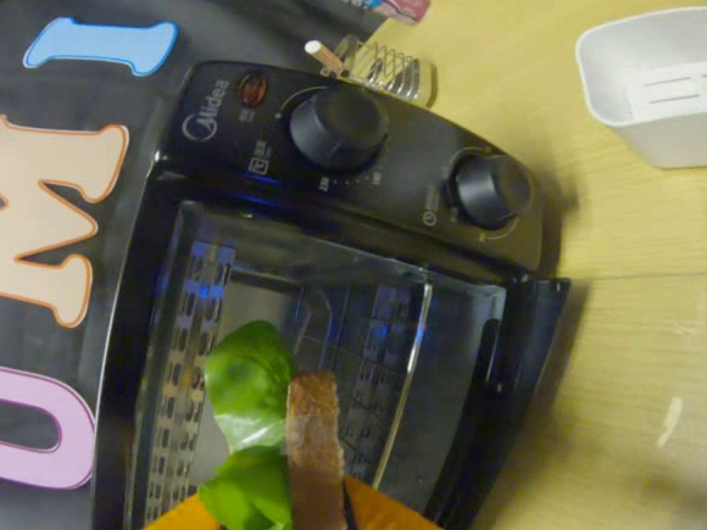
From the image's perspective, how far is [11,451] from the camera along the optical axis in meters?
0.418

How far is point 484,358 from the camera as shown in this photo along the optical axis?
0.179m

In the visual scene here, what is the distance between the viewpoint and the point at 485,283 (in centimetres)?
17.6

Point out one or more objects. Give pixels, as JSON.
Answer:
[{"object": "open oven", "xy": [343, 271]}, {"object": "tray", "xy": [702, 88]}, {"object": "sandwich", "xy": [294, 466]}]

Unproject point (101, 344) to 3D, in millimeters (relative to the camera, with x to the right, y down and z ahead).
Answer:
(-381, 128, 510)

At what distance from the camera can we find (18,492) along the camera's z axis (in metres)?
0.406

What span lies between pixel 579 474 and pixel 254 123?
8.43 inches

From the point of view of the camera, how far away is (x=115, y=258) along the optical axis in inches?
20.83

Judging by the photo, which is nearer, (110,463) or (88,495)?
(110,463)

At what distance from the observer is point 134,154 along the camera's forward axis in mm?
551

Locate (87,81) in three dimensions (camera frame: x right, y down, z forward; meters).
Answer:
(-0.440, -0.405, 0.520)

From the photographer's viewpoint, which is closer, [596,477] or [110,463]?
[110,463]

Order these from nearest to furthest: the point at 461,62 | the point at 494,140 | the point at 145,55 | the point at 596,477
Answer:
the point at 596,477 → the point at 494,140 → the point at 461,62 → the point at 145,55

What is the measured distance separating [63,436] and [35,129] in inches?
23.94

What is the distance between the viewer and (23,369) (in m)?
0.450

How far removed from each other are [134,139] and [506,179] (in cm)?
60.7

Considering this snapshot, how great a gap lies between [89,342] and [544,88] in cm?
66.4

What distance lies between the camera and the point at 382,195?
0.140 metres
